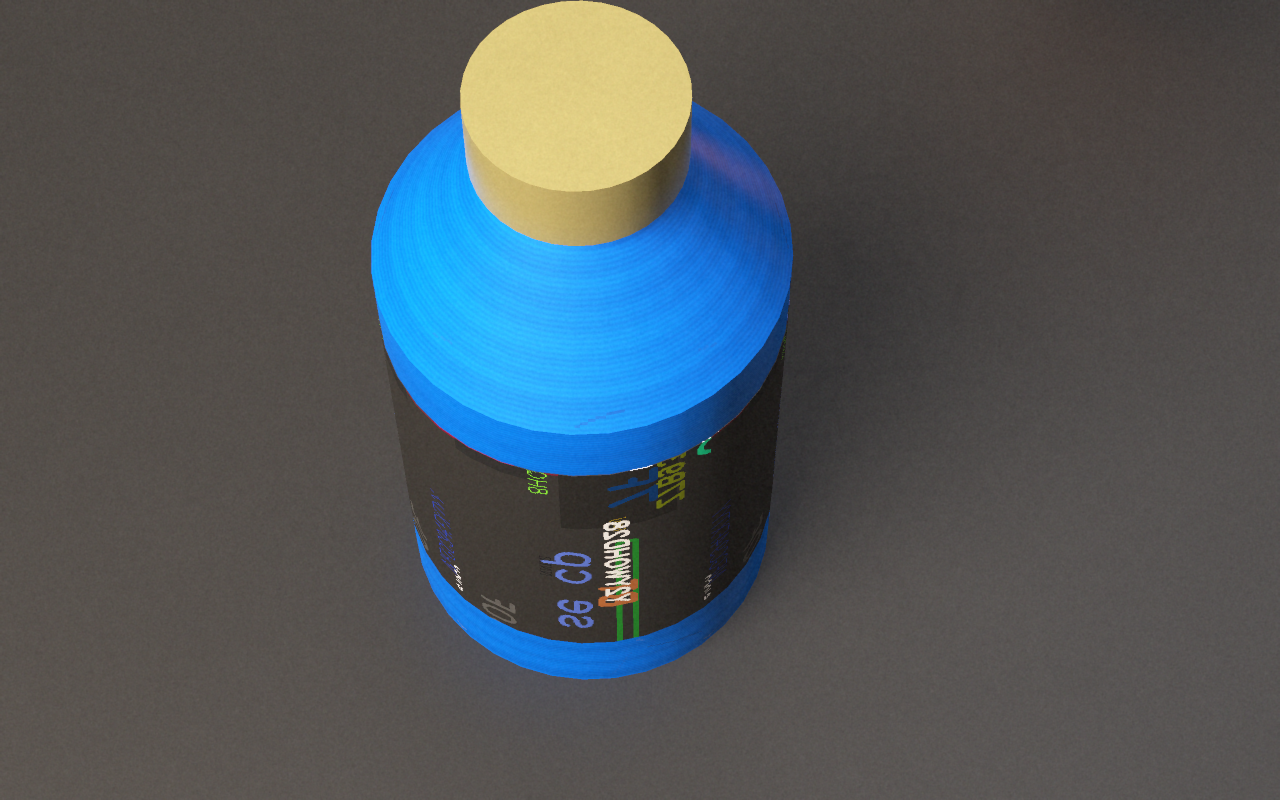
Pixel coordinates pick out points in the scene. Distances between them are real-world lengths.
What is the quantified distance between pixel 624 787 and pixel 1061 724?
7.2cm

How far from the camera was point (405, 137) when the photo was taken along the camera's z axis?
493 millimetres

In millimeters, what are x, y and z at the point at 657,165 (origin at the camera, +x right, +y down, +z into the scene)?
(2, -30, 343)

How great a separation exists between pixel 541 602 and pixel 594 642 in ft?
0.052

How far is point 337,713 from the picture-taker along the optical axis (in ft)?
1.439

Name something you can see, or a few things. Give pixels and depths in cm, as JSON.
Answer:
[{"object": "bottle", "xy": [585, 347], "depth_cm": 36.0}]

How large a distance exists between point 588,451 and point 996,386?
11.9cm

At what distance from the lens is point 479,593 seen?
42.5 centimetres

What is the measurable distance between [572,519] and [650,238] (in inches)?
2.04

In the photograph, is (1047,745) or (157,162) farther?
(157,162)

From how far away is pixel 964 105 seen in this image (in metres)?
0.496

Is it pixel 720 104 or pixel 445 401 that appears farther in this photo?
pixel 720 104

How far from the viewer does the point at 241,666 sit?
44.2 centimetres

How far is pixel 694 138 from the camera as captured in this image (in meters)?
0.367

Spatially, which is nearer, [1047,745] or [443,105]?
[1047,745]

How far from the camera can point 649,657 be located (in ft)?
1.435

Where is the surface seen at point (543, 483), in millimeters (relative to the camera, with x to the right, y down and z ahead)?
(-14, 12, 380)

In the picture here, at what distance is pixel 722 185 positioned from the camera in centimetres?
36.8
